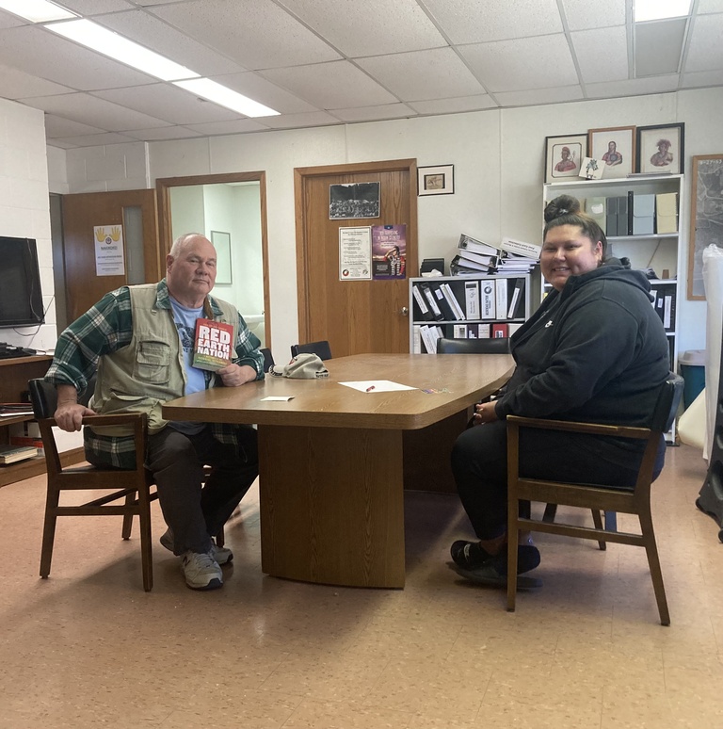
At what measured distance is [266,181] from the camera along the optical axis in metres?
5.86

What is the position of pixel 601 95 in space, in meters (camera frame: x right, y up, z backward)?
(1.66, 1.87, -4.88)

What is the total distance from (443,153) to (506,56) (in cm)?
134

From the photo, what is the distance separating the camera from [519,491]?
86.7 inches

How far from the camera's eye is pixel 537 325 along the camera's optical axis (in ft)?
8.10

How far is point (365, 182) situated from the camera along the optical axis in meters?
5.64

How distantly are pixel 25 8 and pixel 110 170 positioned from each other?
9.90 ft

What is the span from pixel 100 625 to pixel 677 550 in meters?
2.13

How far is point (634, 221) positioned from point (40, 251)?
4049 millimetres

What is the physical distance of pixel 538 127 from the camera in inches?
201

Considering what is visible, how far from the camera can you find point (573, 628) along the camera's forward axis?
83.0 inches

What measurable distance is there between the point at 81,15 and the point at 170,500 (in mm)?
2424

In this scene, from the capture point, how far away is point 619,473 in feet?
6.99

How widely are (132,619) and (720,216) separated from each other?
4479mm

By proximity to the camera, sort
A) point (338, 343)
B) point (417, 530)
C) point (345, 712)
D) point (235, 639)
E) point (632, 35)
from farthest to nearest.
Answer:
point (338, 343) → point (632, 35) → point (417, 530) → point (235, 639) → point (345, 712)

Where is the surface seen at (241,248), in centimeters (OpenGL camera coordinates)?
(-131, 127, -765)

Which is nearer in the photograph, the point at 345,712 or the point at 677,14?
the point at 345,712

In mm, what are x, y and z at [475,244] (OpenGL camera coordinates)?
(845, 887, -5191)

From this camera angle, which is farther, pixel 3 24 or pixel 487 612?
pixel 3 24

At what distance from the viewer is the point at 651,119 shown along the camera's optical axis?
4859 mm

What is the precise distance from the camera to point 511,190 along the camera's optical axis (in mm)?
5242

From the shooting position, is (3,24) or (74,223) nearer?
(3,24)

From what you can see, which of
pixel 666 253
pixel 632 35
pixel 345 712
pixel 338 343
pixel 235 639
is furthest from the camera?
pixel 338 343
